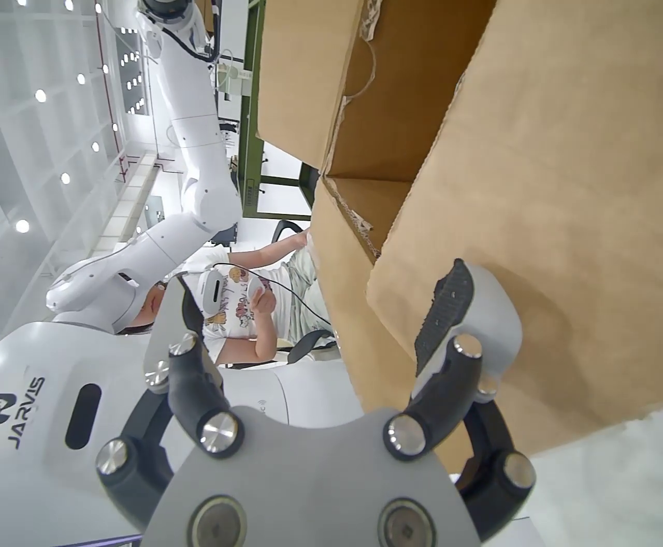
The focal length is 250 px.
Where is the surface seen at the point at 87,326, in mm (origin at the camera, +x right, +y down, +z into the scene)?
(-370, 98, 369)

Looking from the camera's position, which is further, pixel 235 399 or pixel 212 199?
pixel 212 199

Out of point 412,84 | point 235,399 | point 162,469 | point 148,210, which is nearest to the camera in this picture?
point 162,469

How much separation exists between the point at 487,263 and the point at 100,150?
26.261 feet

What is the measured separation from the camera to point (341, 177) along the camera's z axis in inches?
12.17

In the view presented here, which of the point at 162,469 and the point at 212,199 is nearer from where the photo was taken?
the point at 162,469

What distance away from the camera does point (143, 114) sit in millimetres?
5651

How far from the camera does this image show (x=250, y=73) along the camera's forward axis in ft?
2.484

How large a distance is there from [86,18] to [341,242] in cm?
833.1

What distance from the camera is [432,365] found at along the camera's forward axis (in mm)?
75

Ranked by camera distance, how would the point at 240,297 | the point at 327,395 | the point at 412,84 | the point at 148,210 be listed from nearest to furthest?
the point at 412,84, the point at 327,395, the point at 240,297, the point at 148,210

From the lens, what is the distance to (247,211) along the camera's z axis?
958 millimetres

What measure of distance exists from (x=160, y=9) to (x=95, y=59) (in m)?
7.978

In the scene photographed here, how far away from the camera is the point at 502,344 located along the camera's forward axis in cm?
7.5

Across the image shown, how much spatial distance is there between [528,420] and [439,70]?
0.319m

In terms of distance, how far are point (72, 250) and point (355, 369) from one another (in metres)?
6.417

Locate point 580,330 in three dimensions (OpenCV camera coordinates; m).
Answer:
(0.090, 0.023, 0.078)

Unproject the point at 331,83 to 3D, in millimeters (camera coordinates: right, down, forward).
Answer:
(9, -188, 248)

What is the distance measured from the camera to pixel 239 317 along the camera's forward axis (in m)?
0.817

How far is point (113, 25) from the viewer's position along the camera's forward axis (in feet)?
15.746

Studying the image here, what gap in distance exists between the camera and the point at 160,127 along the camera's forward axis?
5726mm

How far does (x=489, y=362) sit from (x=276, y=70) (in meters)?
0.345

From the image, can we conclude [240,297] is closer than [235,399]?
No
